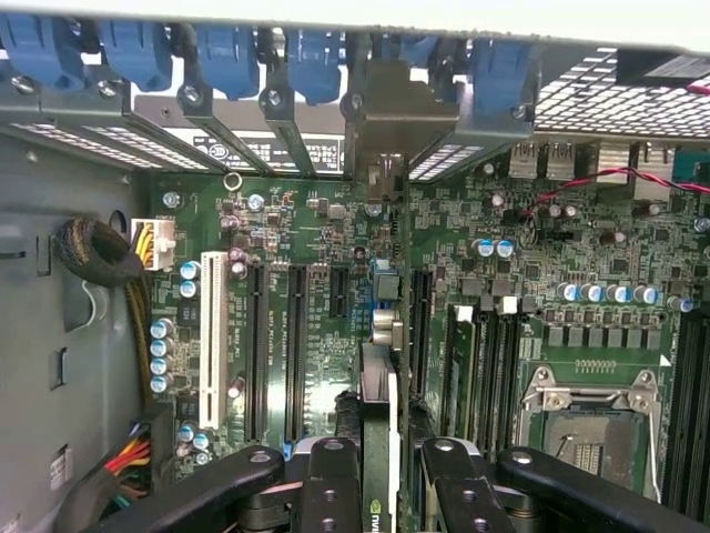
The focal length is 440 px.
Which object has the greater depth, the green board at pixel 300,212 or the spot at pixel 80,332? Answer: Checking the green board at pixel 300,212 against the spot at pixel 80,332, the farther from the camera turns out to be the green board at pixel 300,212.
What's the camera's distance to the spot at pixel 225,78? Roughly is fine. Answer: The spot at pixel 225,78 has a depth from the camera of 10cm.
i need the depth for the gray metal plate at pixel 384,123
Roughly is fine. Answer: The gray metal plate at pixel 384,123 lies at roughly 11cm from the camera.
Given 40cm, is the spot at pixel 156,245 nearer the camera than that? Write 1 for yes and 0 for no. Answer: 1
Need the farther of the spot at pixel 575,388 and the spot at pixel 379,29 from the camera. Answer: Between the spot at pixel 575,388 and the spot at pixel 379,29, the object deeper in the scene is the spot at pixel 575,388.
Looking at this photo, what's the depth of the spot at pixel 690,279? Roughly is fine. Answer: The distance from the camera to the spot at pixel 690,279 is 23cm.
